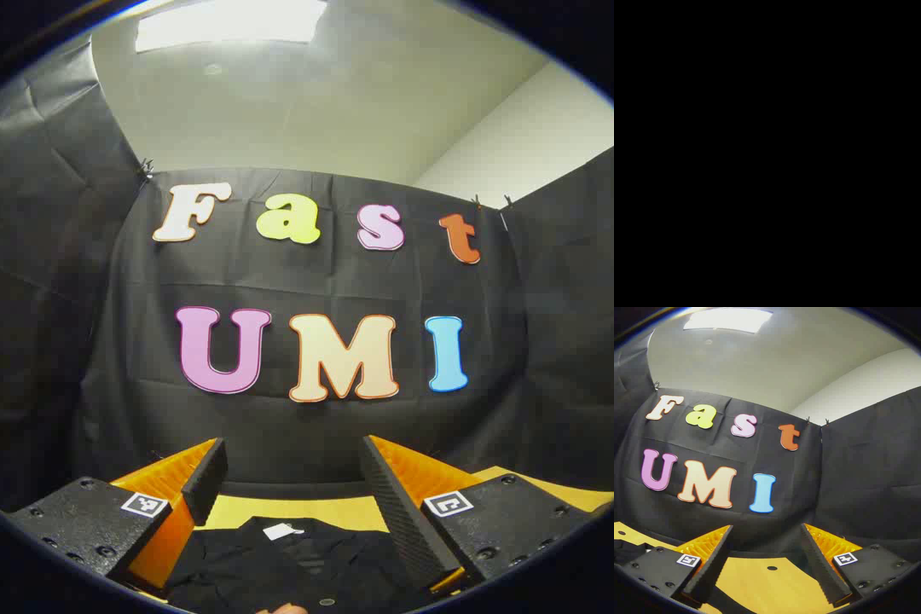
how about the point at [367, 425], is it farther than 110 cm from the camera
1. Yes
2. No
2.
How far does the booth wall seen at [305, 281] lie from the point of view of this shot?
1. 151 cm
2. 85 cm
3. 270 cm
2.
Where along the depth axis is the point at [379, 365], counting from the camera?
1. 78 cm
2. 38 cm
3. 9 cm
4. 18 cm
1.
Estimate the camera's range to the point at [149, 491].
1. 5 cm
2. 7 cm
2.
